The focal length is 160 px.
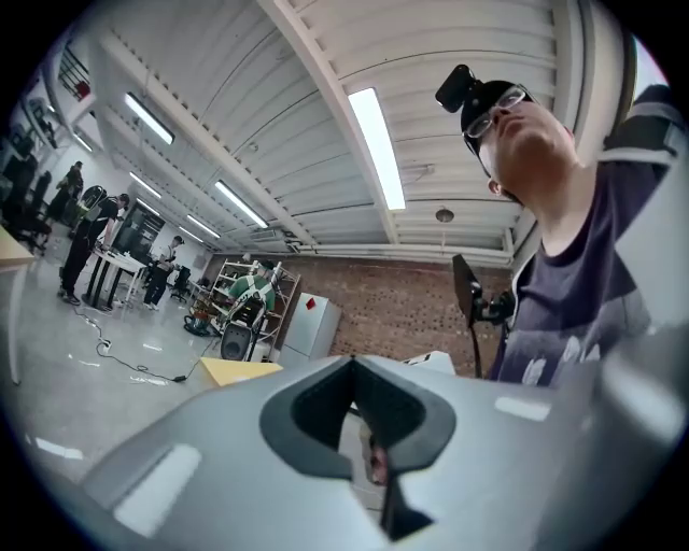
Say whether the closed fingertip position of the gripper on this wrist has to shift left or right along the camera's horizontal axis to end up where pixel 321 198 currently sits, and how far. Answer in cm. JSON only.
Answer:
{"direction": "left", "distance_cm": 45.2}

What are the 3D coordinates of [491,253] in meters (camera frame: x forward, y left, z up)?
(1.720, -1.863, 0.291)

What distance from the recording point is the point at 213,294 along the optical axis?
13.814ft

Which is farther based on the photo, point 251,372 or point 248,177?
point 248,177

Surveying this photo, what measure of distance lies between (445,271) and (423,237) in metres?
0.672

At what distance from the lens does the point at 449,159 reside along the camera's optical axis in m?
1.298

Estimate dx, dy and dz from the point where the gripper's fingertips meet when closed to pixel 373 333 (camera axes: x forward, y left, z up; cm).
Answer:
(229.1, -35.6, -83.3)

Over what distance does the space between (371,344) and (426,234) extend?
6.441 feet

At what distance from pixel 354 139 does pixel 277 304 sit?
11.145 feet

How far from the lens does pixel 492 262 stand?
181.8cm

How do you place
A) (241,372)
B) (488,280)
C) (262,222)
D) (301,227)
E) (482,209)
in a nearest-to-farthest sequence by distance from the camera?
(241,372), (482,209), (488,280), (262,222), (301,227)

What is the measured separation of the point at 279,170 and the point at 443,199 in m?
2.297

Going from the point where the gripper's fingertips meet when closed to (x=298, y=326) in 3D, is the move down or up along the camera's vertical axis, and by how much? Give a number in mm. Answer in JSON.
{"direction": "down", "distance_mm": 702}

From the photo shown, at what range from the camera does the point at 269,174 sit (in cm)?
213.8

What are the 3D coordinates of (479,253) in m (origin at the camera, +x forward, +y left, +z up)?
(1.804, -1.724, 0.294)

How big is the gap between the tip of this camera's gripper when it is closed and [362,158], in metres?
1.788

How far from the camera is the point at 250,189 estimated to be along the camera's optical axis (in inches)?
90.06

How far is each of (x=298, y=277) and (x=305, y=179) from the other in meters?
2.057

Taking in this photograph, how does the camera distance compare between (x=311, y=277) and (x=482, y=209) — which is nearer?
(x=482, y=209)

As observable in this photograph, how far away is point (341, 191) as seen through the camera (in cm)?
216.8

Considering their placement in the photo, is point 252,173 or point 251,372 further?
point 252,173

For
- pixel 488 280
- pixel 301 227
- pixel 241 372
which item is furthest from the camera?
pixel 301 227

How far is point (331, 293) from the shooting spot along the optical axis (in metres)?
3.043

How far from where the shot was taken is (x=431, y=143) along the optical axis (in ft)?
4.010

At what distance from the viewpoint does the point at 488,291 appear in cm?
191.9

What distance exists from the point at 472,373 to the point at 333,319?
2110mm

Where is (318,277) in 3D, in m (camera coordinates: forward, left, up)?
(3.352, 0.653, -0.032)
